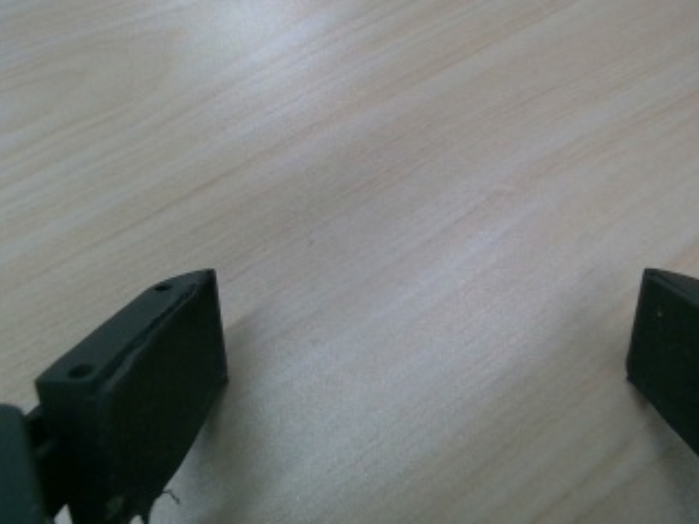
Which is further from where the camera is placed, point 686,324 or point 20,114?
point 20,114

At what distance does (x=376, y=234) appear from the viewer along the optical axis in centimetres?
12.7

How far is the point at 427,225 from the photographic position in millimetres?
127

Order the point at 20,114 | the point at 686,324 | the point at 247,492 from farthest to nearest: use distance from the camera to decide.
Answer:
the point at 20,114, the point at 247,492, the point at 686,324

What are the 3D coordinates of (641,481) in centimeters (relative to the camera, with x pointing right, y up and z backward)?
(6.0, -4.5, -9.3)

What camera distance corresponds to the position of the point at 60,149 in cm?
14.4

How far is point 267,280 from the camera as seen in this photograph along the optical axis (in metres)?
0.122

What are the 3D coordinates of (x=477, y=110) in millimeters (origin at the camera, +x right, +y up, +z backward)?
(40, 47, -145)

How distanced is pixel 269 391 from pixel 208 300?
0.033 metres

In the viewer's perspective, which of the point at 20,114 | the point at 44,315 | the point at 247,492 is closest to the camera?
the point at 247,492

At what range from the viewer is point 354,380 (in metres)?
0.109

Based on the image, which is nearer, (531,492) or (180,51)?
(531,492)

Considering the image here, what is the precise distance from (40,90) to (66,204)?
0.049m

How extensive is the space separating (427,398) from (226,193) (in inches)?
3.05

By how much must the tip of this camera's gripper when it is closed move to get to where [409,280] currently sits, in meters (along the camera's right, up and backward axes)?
(-0.002, 0.003, -0.007)

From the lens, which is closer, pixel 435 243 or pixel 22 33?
pixel 435 243

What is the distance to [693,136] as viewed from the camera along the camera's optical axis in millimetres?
136

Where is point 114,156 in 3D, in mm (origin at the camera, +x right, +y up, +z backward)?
(-68, 31, -142)

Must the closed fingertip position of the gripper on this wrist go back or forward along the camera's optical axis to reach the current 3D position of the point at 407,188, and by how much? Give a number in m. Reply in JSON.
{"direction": "forward", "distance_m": 0.020}

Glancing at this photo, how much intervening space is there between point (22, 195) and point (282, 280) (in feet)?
0.259

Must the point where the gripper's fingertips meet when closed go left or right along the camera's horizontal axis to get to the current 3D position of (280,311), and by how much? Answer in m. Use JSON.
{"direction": "left", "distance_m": 0.034}

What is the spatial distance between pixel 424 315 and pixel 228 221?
5.8 cm

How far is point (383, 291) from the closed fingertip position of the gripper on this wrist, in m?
0.011

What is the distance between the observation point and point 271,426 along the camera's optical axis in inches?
4.15

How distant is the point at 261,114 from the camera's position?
0.147m

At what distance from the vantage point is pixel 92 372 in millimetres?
60

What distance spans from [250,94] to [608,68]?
0.383 ft
